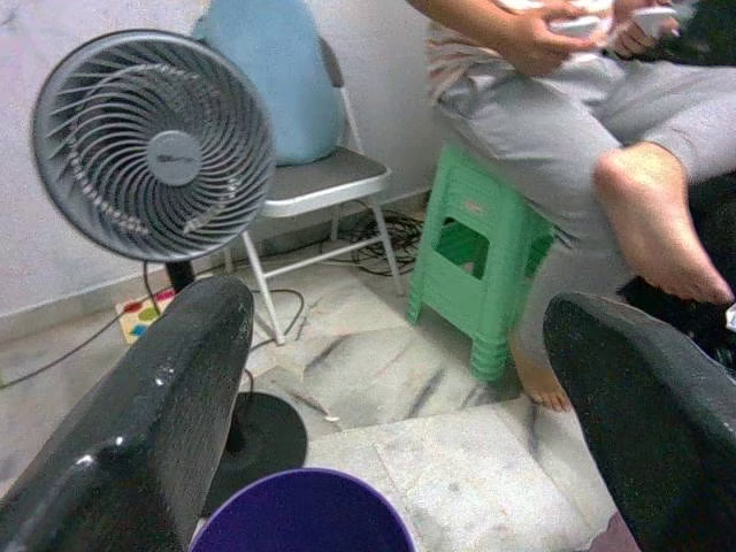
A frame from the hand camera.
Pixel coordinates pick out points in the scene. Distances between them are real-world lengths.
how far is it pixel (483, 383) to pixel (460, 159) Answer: 526 mm
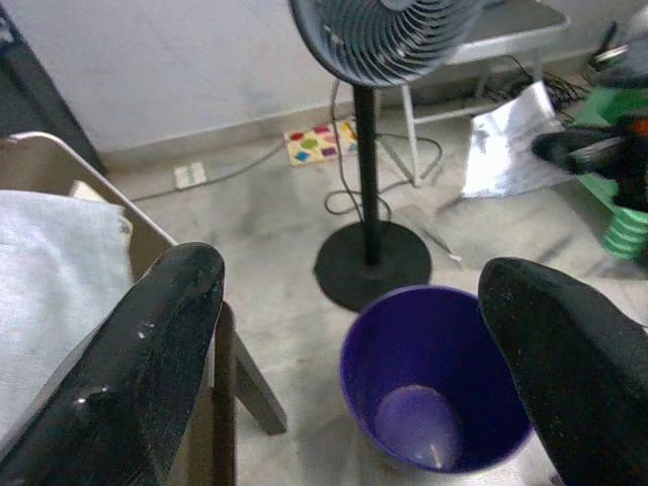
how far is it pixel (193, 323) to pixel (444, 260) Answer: 1004 mm
